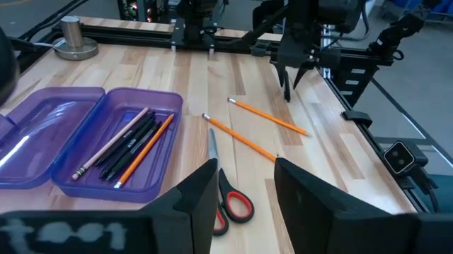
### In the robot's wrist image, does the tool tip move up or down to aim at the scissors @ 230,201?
down

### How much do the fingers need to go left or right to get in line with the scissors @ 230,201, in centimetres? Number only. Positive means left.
+0.7

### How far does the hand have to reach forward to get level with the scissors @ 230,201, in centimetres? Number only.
17.2

